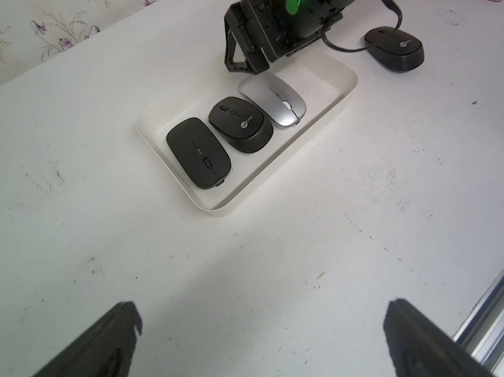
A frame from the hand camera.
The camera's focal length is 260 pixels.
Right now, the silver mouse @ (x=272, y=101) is 12.6 inches from the gripper tips.
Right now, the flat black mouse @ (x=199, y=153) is 10.5 inches from the gripper tips.
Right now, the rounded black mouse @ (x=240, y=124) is 10.8 inches from the gripper tips.
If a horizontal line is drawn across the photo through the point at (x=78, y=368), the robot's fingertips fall above it.
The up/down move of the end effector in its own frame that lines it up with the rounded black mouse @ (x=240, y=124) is 1.0 inches down.
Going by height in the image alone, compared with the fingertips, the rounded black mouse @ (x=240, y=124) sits higher.
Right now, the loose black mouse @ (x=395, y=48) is 16.3 inches from the gripper tips.
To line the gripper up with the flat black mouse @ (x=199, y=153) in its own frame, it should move 3.3 inches left and 2.1 inches down.
